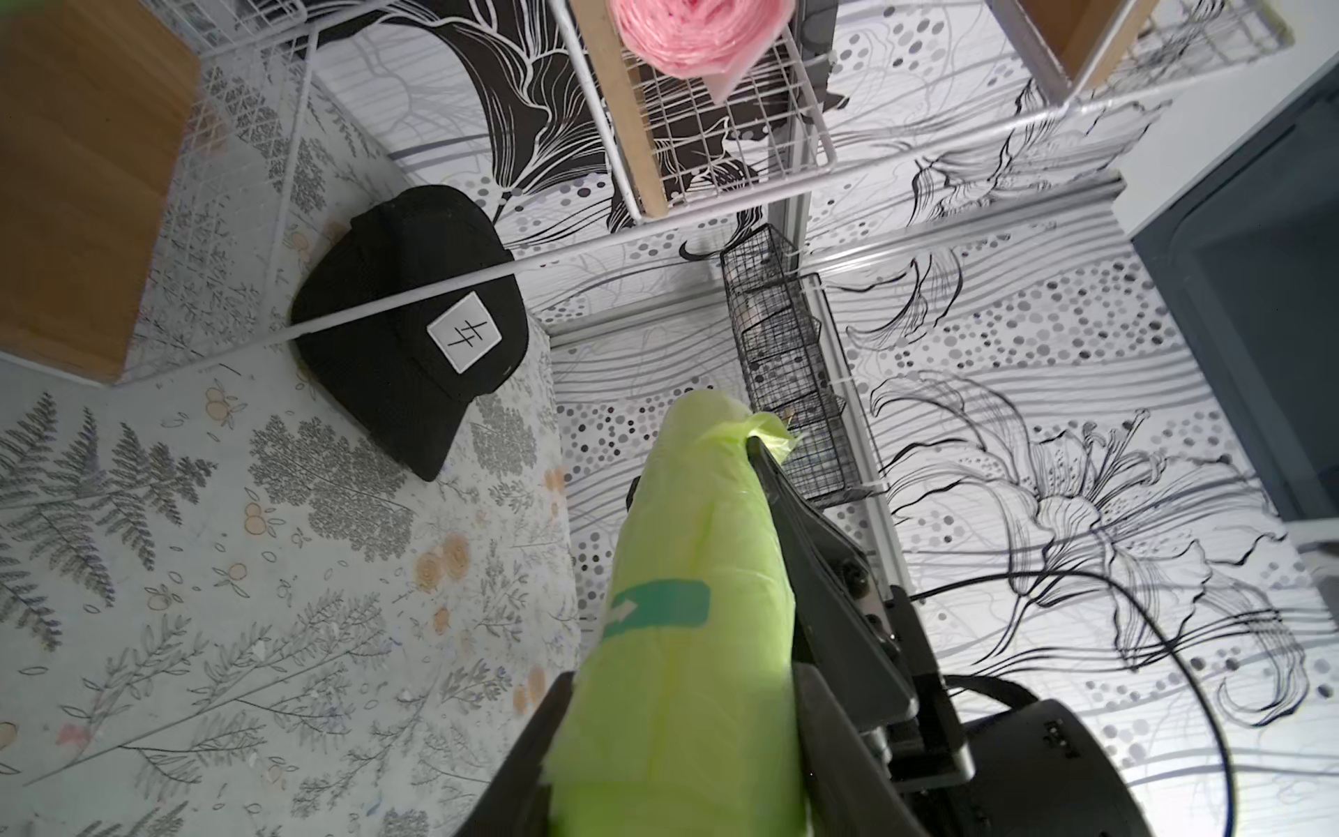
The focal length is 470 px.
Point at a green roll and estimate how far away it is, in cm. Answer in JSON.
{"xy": [676, 745], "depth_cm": 6.5}
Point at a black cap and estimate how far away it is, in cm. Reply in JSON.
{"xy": [402, 364], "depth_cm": 35.9}
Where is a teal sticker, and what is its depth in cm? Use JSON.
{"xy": [671, 602], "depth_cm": 8.2}
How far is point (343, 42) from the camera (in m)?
0.375
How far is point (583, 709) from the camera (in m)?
0.072
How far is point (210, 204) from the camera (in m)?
0.260
